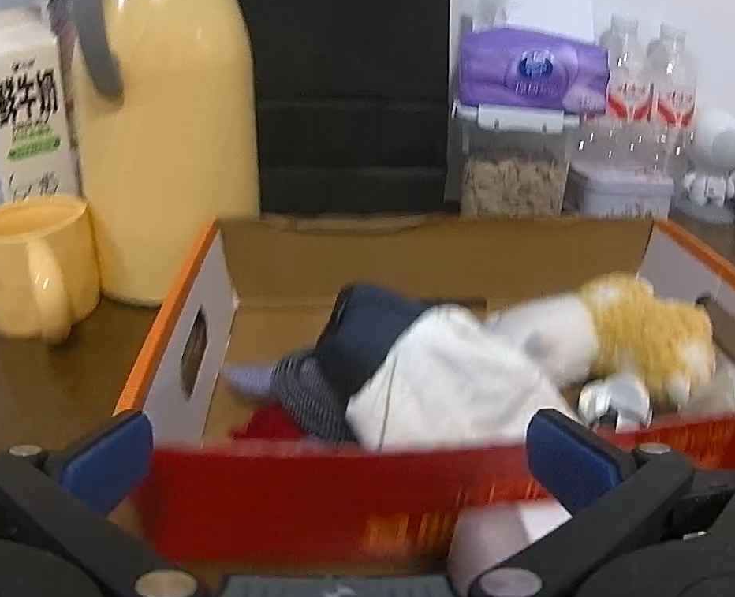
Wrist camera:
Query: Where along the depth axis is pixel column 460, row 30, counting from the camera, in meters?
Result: 0.58 meters
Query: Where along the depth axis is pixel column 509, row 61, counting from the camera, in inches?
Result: 19 inches
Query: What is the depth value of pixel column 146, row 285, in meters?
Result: 0.41 meters
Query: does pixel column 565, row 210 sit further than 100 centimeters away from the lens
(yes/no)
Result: no
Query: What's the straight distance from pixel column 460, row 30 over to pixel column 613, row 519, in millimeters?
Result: 603 millimeters
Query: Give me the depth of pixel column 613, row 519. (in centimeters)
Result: 8 centimeters
